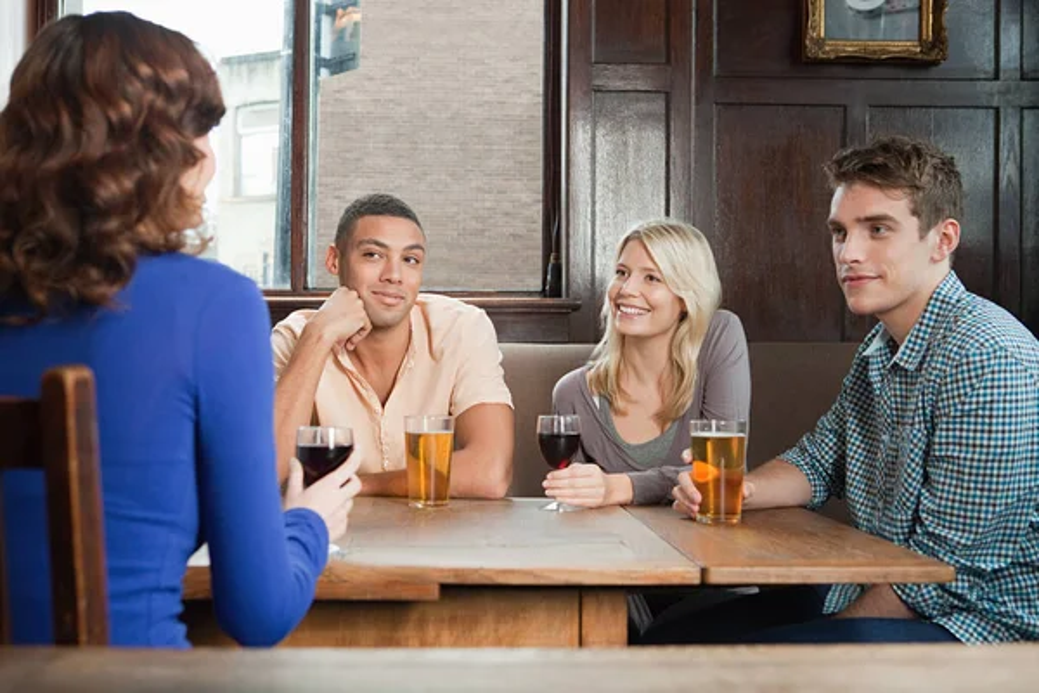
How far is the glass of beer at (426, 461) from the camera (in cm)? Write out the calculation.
Edge pixels: (429, 415), (429, 506)
Actual span ≈ 16.1 cm
Span in the image = 506 − 415 = 91 px
Focal length ≈ 1170 px
Distance = focal length × actual span ÷ span in the image = 1170 × 16.1 ÷ 91 = 207.0 cm
